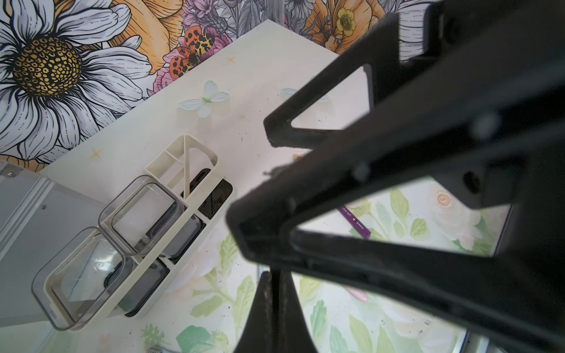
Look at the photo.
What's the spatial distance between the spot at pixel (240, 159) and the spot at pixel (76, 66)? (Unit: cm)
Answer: 34.4 cm
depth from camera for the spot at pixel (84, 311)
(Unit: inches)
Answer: 8.3 in
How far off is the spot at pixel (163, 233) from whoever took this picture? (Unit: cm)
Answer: 23.8 cm
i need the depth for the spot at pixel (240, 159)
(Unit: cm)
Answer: 40.0 cm
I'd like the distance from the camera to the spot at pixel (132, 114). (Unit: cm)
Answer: 46.2 cm
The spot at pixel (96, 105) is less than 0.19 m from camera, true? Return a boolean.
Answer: False
